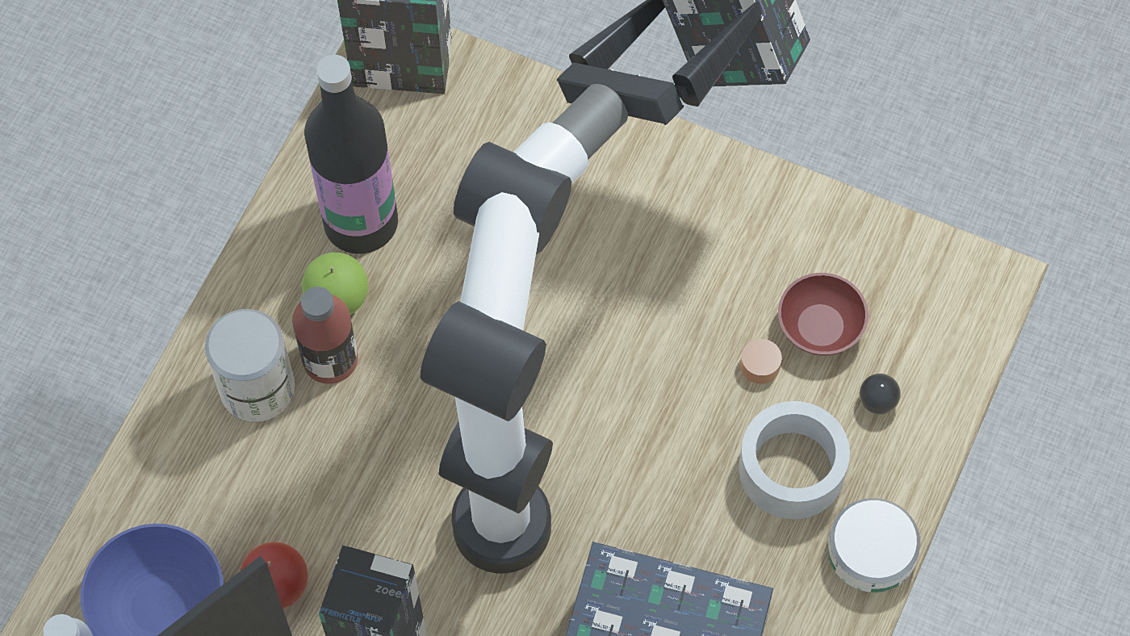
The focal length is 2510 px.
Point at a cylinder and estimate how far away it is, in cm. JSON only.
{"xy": [760, 361], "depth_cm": 244.7}
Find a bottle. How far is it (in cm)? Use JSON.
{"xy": [324, 336], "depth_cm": 237.3}
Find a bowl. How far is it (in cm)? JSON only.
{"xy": [147, 580], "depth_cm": 237.5}
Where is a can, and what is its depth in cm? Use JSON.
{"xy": [250, 365], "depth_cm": 235.2}
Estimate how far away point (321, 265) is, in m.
2.45
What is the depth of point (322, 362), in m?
2.42
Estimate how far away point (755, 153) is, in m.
2.57
